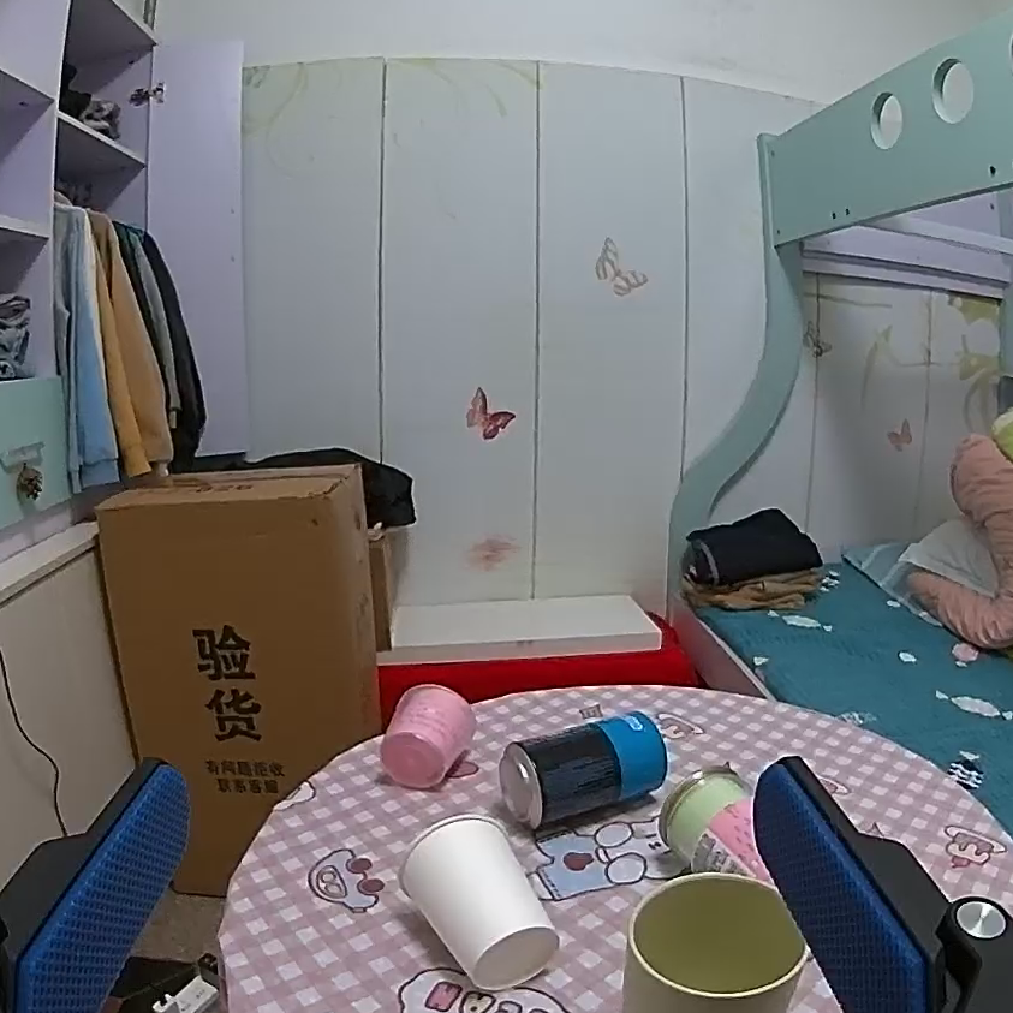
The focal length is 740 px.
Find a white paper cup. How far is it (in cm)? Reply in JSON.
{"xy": [480, 903], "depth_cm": 36.7}
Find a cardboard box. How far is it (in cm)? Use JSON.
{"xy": [243, 650], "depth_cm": 122.8}
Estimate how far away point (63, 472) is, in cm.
123.3
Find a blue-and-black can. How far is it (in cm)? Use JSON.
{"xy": [585, 770], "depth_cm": 50.0}
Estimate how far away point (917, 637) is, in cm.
149.5
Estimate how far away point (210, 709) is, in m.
1.259
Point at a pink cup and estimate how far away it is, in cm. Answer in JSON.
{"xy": [429, 734], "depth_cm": 56.6}
